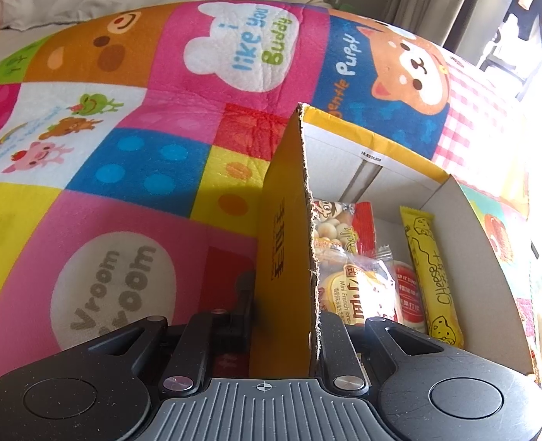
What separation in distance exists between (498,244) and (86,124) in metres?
0.571

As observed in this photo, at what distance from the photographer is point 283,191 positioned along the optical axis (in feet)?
0.491

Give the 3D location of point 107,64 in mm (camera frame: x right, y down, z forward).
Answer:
(-197, -192, 274)

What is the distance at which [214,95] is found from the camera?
31.6cm

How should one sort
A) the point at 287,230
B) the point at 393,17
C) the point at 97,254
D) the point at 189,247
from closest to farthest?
the point at 287,230
the point at 97,254
the point at 189,247
the point at 393,17

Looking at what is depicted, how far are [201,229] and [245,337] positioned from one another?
10.7 centimetres

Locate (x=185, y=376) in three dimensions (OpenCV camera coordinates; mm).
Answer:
(-20, 36, 59)

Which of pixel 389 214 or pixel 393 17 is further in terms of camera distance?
pixel 393 17

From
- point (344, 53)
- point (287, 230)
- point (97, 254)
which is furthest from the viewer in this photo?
point (344, 53)

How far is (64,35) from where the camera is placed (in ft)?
0.865

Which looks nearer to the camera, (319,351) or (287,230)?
(319,351)

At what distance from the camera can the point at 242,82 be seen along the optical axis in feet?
1.029

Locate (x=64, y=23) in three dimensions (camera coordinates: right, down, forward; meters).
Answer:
(-0.748, -0.735, 0.661)

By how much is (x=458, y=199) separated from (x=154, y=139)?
0.272 m

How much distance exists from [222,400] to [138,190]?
0.175 metres

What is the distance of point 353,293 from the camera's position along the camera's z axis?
144 millimetres

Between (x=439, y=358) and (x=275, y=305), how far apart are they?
65 mm

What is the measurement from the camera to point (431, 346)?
69 millimetres

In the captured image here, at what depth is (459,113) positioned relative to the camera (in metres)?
0.349

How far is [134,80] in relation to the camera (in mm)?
289

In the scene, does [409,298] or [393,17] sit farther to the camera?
[393,17]

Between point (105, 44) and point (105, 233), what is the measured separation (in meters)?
0.273

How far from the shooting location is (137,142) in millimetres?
230
